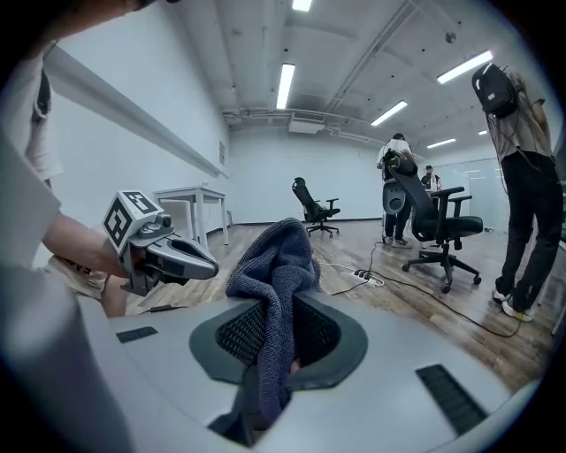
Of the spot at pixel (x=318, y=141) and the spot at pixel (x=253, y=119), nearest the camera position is the spot at pixel (x=253, y=119).
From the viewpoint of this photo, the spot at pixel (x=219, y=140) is 276 centimeters away.
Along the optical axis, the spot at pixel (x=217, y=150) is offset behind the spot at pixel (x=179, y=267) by 257 centimeters.
